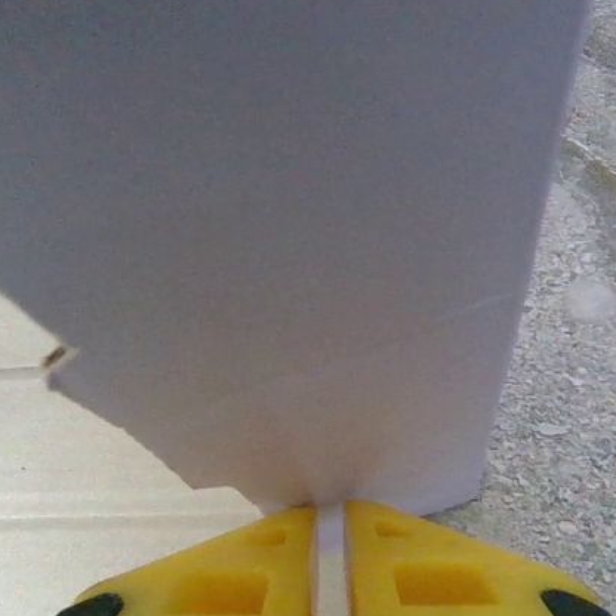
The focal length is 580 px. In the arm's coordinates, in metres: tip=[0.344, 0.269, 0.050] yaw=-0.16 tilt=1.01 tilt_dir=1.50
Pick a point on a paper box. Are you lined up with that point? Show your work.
Paper box: at (264, 209)
Going straight down, the gripper lands at: (334, 536)
Offset right in the picture ≈ 0.004 m
Offset up in the picture ≈ 0.016 m
Picture right, in the arm's axes = (cos(yaw), sin(yaw)) = (cos(-0.16), sin(-0.16)) = (0.987, -0.159)
Picture up, in the arm's axes = (-sin(yaw), cos(yaw)) = (0.159, 0.987)
Move = offset right × picture right + offset up × picture up = 0.004 × (0.987, -0.159) + 0.016 × (0.159, 0.987) = (0.006, 0.015) m
Target = tip + move = (0.344, 0.269) + (0.006, 0.015) = (0.350, 0.284) m
Length of the move = √(0.006² + 0.015²) = 0.016 m
Lined up (within 0.02 m)? 0.016 < 0.02, so yes
